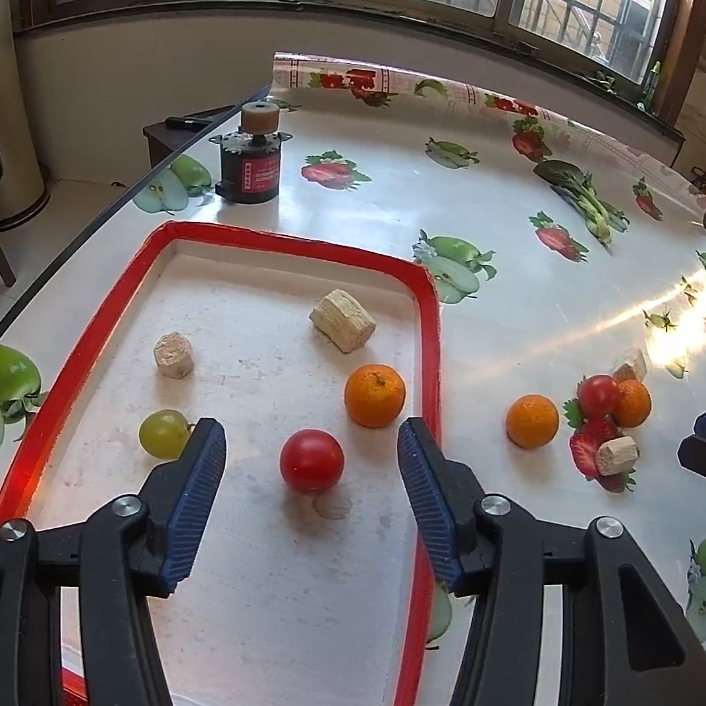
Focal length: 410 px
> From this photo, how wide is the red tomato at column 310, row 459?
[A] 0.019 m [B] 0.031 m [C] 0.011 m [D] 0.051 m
B
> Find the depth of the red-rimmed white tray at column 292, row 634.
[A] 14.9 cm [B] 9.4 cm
A
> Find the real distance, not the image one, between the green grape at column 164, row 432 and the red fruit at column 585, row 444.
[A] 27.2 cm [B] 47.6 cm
A
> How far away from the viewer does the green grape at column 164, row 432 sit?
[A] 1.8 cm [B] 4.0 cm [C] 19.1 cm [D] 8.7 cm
C
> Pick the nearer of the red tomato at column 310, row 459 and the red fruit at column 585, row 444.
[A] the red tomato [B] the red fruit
A
